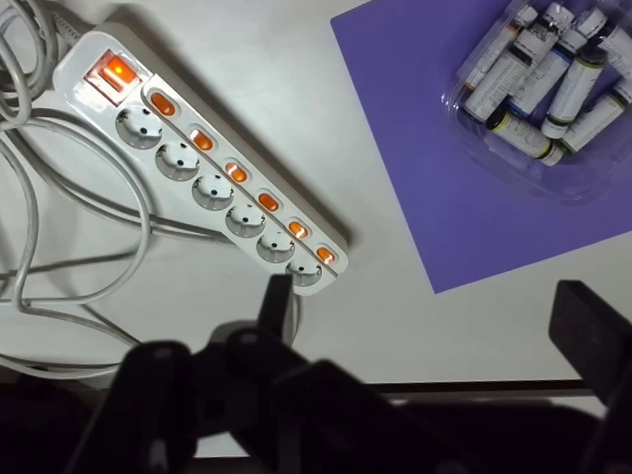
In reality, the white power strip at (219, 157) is 8.2 centimetres wide.
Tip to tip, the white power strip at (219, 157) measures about 31.7 centimetres.
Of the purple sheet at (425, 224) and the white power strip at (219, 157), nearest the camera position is the white power strip.
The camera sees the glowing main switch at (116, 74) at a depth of 39.5 centimetres.
